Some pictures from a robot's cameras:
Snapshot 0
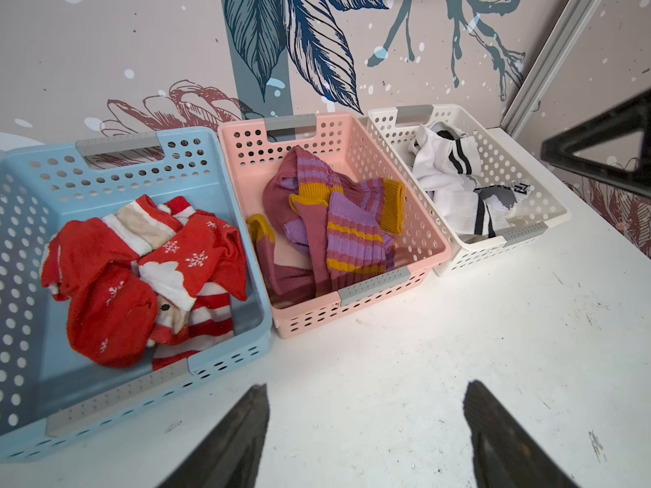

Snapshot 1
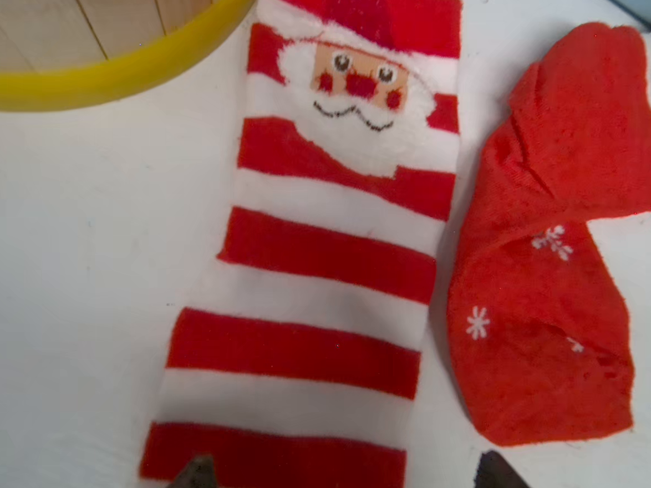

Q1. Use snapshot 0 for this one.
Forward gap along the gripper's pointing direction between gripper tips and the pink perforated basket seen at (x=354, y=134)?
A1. 421 millimeters

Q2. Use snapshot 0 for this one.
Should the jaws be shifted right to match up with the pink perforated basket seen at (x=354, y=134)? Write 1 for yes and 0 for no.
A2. 0

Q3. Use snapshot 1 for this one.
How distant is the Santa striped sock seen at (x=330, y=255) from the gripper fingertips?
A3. 58 millimeters

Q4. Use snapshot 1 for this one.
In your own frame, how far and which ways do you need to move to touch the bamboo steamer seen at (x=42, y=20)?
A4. 70 millimeters to the left / 95 millimeters up / 39 millimeters forward

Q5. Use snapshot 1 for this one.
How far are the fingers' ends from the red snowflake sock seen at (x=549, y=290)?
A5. 96 millimeters

